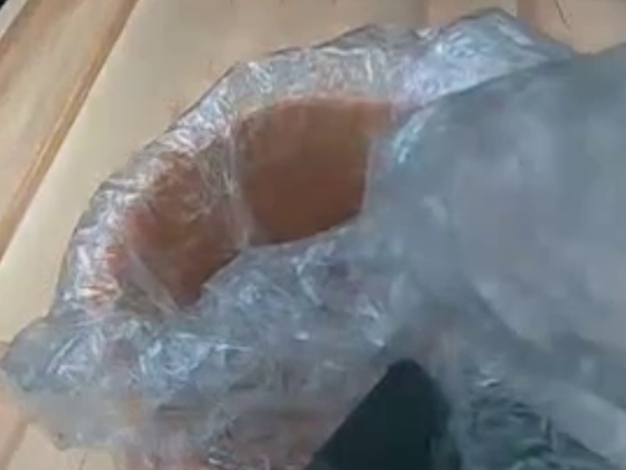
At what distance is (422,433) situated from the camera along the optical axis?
8.0cm

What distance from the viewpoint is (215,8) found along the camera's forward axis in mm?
311

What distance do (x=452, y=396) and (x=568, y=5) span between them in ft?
0.997

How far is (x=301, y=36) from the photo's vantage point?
30.6 cm

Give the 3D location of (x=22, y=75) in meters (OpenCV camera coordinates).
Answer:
(-0.103, -0.056, 0.274)

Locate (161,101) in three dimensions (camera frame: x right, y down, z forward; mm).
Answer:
(-53, -47, 272)

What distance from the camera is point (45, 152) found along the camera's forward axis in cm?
25.0

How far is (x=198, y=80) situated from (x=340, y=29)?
0.067 meters

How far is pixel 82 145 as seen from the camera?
10.00 inches

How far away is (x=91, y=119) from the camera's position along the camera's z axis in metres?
0.263

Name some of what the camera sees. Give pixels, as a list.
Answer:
- orange mug (268,187)

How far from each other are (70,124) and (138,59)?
0.136 feet

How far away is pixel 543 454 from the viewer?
7.2cm

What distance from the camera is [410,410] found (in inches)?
3.32
